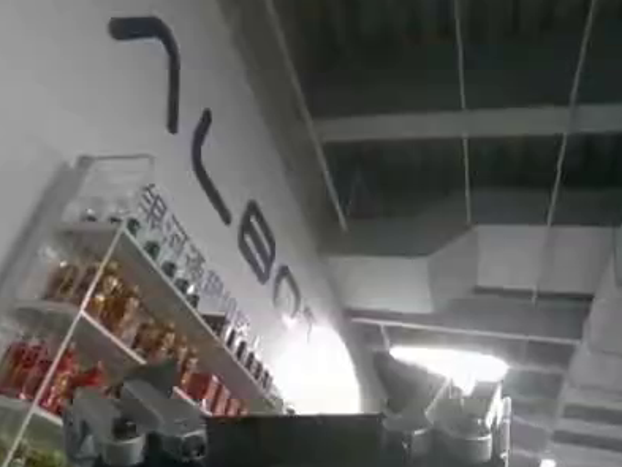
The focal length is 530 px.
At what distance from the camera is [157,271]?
196.3 centimetres

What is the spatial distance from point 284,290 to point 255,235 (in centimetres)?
79.7

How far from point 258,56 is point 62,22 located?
2000mm

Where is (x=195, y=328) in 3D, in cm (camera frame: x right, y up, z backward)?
(-53.3, -43.5, -236.0)

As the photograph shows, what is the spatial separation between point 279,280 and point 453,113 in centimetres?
185.5

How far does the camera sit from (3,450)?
144.8 cm

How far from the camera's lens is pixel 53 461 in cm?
155.4

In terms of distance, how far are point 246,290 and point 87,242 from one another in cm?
196.6

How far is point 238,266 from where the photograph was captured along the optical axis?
3.622 meters

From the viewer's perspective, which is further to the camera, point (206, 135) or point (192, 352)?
point (206, 135)

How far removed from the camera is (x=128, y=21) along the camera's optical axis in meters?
2.419

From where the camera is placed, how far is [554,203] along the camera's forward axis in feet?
14.823

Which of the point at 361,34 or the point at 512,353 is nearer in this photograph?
the point at 361,34

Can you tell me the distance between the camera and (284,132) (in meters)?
4.412

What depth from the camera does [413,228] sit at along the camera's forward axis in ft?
17.175

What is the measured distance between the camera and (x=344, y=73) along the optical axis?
4514 millimetres

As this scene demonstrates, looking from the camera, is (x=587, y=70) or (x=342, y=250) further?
(x=342, y=250)

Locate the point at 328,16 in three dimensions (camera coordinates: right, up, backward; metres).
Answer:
(0.126, 1.703, -4.188)

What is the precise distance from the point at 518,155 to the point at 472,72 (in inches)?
38.91

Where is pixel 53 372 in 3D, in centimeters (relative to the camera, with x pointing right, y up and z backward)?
(-82.3, -44.4, -158.3)

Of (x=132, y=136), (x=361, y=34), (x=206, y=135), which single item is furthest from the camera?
(x=361, y=34)

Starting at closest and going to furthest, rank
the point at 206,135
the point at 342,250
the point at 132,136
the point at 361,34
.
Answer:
the point at 132,136 < the point at 206,135 < the point at 361,34 < the point at 342,250

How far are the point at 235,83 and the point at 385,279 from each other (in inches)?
110.03
